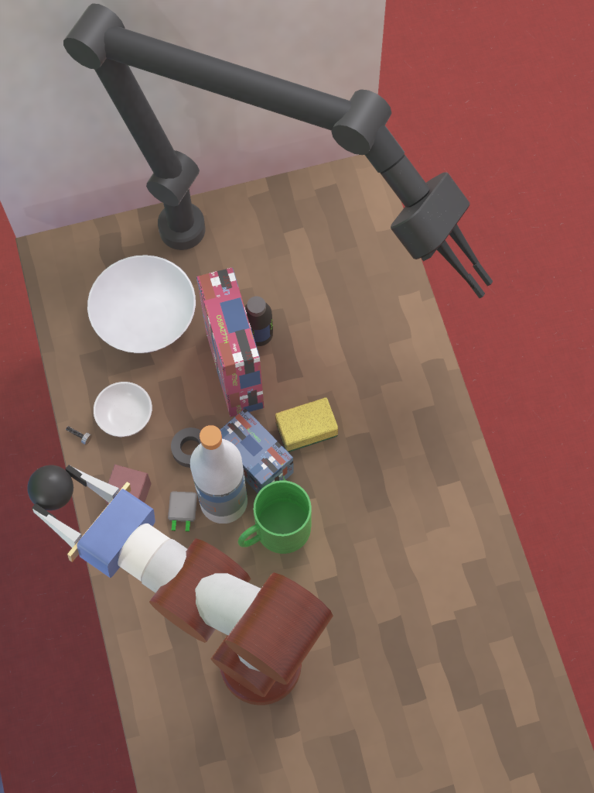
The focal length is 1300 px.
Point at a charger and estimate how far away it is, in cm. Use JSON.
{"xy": [182, 508], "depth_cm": 204.8}
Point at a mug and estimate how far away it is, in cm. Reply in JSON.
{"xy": [280, 518], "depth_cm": 205.0}
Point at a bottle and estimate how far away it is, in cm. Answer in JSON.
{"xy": [260, 320], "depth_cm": 208.7}
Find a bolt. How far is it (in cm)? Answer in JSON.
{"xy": [83, 437], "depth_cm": 208.8}
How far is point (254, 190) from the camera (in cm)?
227.8
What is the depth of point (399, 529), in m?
2.046
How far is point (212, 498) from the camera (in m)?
1.931
